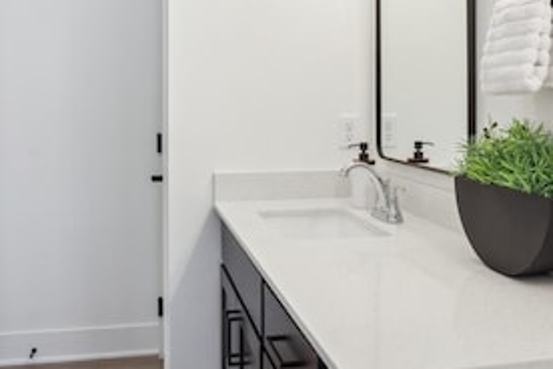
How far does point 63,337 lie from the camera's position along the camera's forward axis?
125 inches

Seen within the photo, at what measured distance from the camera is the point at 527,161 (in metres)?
1.27

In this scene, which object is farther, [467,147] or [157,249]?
[157,249]

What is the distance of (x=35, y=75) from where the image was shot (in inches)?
118

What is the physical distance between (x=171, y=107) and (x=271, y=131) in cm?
37

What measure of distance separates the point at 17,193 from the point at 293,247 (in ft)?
6.24

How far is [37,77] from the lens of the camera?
300cm

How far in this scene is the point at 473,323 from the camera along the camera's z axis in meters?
1.09

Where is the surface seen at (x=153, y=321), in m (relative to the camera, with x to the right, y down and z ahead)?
(-0.60, 0.66, 3.27)

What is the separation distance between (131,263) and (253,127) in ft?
4.12

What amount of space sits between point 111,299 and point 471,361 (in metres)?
2.54

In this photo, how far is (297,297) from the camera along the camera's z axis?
123 cm

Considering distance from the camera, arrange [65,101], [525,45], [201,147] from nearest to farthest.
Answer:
[525,45] → [201,147] → [65,101]

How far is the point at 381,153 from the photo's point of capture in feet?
7.67

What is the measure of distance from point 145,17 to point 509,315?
2421 mm

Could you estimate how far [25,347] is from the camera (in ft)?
10.3

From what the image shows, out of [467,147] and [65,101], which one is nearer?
[467,147]

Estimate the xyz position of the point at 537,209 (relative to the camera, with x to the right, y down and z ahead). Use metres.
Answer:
(0.49, 0.04, 1.22)

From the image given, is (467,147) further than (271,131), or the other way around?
(271,131)

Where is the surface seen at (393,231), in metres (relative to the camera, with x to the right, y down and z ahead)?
(0.34, 0.13, 1.88)

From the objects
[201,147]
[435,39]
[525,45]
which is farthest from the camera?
[201,147]

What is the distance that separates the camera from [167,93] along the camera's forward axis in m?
2.24

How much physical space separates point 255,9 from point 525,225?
133 cm
